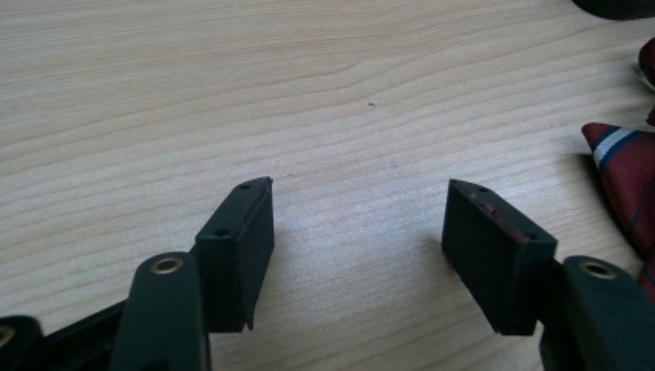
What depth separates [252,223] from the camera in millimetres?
76

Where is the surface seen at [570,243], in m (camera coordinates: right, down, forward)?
(0.081, 0.019, 0.110)

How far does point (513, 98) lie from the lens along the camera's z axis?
0.143m

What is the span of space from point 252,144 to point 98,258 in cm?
6.3

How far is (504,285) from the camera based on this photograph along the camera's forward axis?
0.226 ft

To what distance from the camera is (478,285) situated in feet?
0.258

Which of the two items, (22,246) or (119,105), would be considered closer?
(22,246)

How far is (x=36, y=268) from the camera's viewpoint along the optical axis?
104 millimetres

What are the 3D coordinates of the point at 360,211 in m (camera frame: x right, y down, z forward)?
(0.011, 0.009, 0.116)

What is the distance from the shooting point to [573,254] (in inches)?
4.30

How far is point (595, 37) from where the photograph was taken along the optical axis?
0.164 meters

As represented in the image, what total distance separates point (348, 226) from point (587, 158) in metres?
0.097

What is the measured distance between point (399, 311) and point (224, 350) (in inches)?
2.01

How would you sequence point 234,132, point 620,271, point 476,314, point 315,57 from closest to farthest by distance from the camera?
point 620,271 < point 476,314 < point 234,132 < point 315,57

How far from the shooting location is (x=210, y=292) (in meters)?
0.068

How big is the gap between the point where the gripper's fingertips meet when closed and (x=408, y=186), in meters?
0.022

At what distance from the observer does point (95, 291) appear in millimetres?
101

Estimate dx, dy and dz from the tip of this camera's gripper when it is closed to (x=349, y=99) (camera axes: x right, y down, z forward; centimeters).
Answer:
(0.0, -4.4, 2.8)

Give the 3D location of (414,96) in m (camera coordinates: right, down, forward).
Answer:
(0.037, -0.038, 0.143)

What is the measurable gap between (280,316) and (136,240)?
0.177 ft

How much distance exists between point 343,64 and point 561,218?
4.16 inches

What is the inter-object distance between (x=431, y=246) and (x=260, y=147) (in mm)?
72

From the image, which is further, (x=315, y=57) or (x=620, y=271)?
(x=315, y=57)

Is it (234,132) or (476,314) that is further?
(234,132)

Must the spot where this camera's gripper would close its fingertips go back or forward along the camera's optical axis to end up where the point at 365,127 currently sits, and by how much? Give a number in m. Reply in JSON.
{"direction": "forward", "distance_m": 0.020}

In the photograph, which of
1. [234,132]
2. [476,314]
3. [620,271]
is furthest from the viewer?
[234,132]

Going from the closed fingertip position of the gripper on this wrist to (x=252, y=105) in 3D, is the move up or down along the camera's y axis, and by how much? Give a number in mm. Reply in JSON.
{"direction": "up", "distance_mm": 41}
